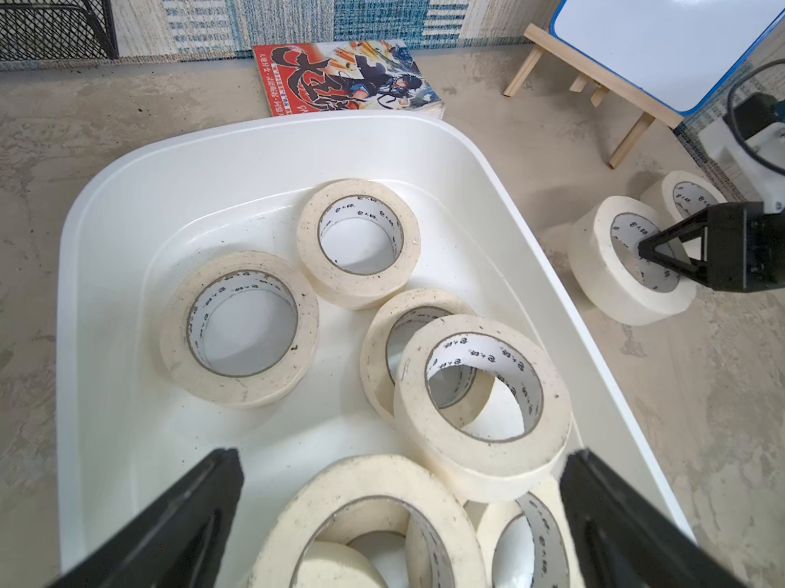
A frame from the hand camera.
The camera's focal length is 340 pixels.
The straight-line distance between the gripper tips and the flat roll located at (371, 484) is 10 centimeters.
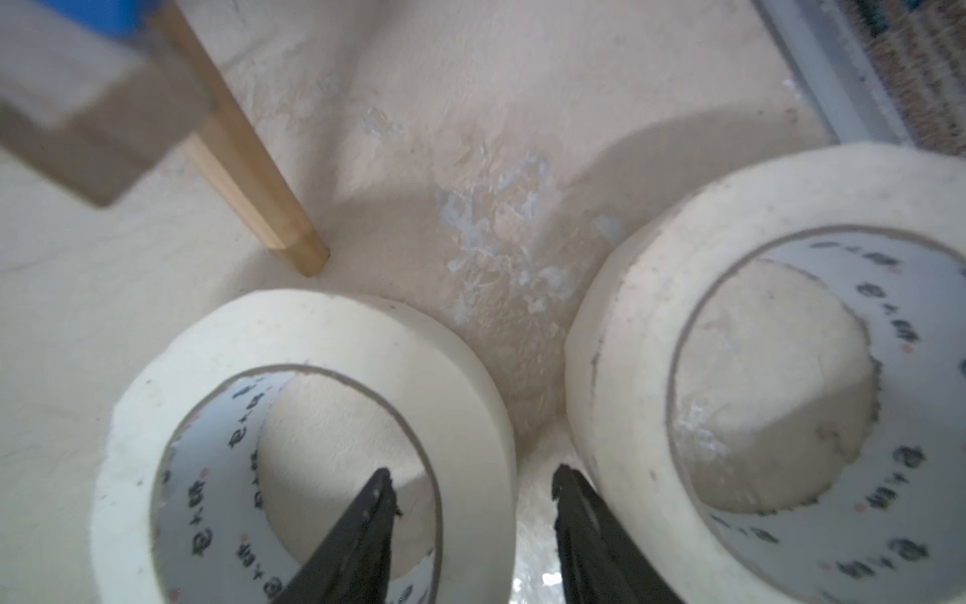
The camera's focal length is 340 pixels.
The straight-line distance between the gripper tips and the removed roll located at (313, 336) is 6 centimeters.
